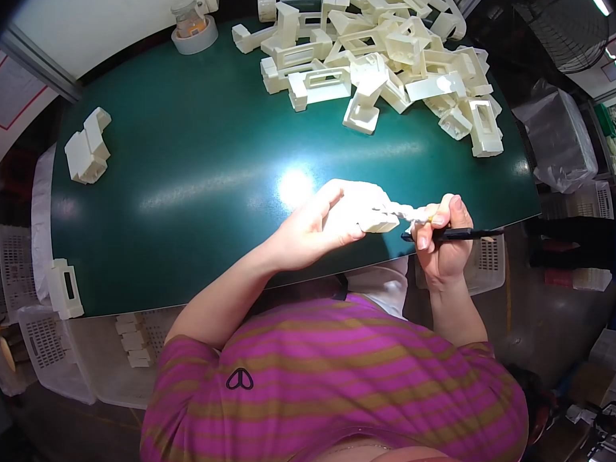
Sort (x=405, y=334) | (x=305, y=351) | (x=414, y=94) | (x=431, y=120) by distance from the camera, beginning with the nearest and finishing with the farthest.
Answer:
(x=305, y=351) < (x=405, y=334) < (x=414, y=94) < (x=431, y=120)

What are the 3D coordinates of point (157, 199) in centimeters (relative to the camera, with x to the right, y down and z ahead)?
(-25.9, -5.6, 36.4)

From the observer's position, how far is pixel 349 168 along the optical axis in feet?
1.259

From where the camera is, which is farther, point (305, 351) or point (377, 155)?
point (377, 155)

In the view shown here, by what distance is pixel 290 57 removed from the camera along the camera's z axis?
1.189ft

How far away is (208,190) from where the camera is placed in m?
0.367

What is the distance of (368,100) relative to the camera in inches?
14.40

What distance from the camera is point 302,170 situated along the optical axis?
37.7 centimetres

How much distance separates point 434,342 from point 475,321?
0.298ft

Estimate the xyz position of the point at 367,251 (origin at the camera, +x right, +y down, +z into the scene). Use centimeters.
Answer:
(9.1, 3.2, 37.2)

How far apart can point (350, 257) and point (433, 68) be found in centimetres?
42.3

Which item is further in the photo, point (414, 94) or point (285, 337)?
point (414, 94)

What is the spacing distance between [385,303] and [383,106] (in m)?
0.392

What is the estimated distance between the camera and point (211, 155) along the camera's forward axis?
369 millimetres

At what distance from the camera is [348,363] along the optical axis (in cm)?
22.0

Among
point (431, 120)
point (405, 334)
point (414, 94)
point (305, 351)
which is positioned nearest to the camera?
point (305, 351)

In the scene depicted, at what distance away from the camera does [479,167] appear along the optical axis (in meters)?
0.397

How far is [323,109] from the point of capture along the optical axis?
0.388 metres

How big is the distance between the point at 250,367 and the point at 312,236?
0.147m

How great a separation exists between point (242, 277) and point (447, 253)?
234 mm

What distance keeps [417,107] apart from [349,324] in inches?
16.03

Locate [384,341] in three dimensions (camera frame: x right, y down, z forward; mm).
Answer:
(83, 120, 240)
